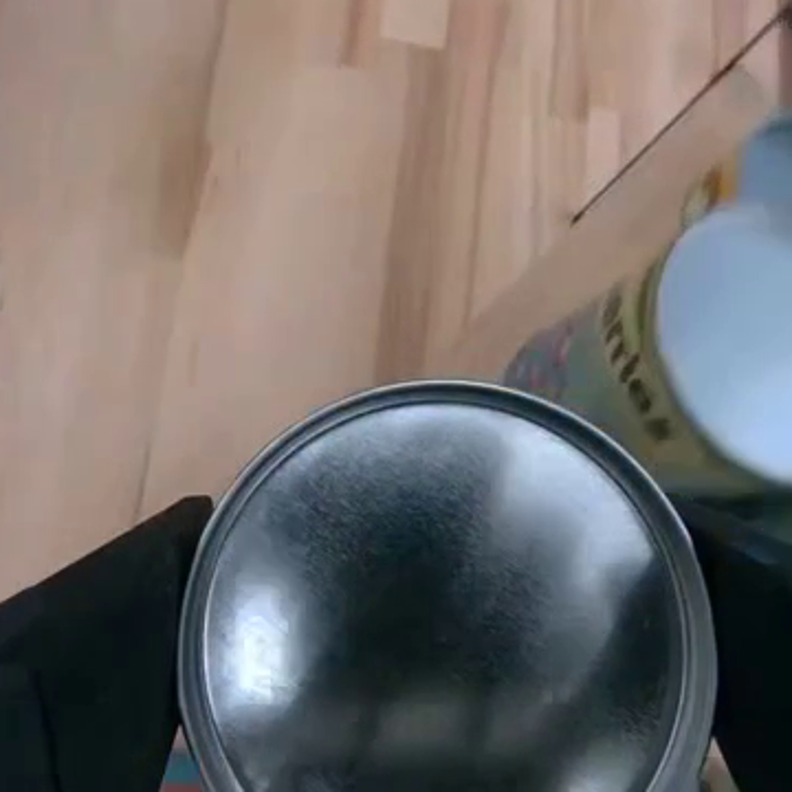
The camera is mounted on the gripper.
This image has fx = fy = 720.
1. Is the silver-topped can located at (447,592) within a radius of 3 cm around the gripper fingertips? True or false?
true
